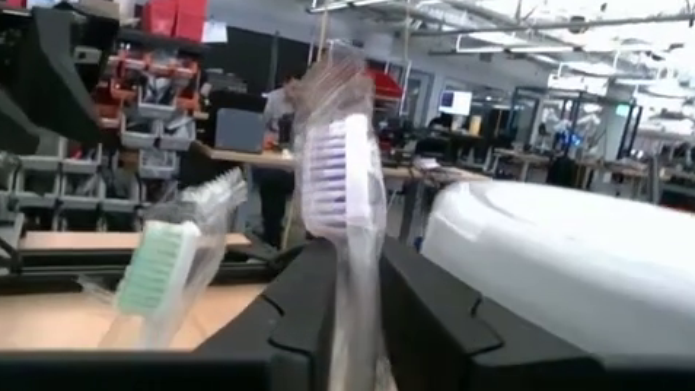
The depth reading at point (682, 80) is 4.94 m.
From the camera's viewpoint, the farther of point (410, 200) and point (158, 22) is point (410, 200).
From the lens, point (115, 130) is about 1.85 m away.
